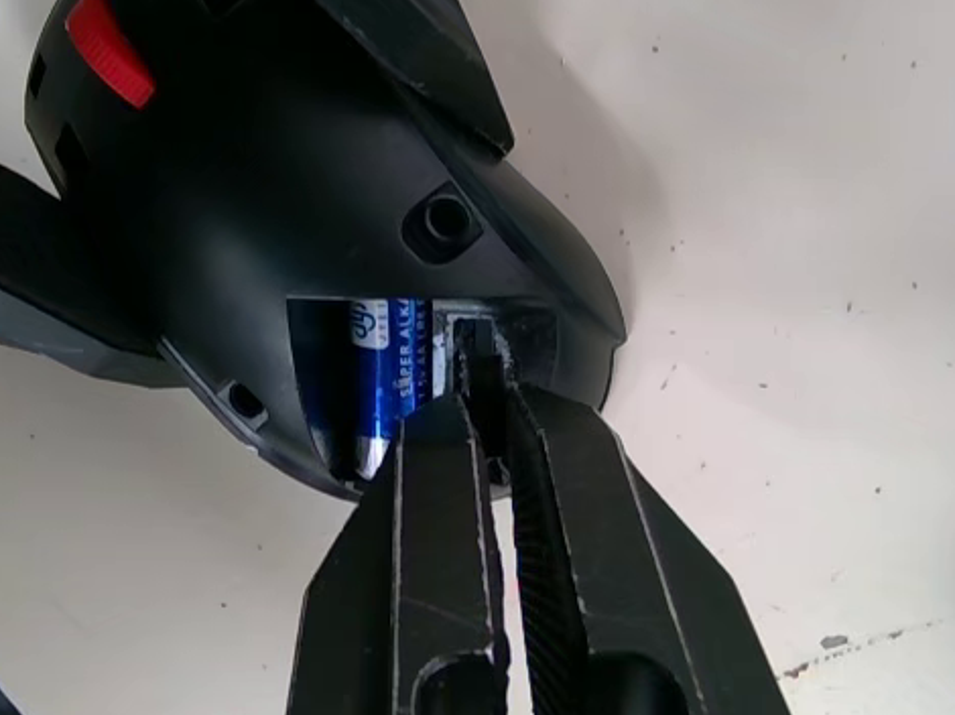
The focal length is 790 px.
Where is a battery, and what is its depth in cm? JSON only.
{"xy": [389, 328], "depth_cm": 11.4}
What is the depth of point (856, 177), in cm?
10.7
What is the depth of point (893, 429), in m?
0.116
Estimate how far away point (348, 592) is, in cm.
6.6
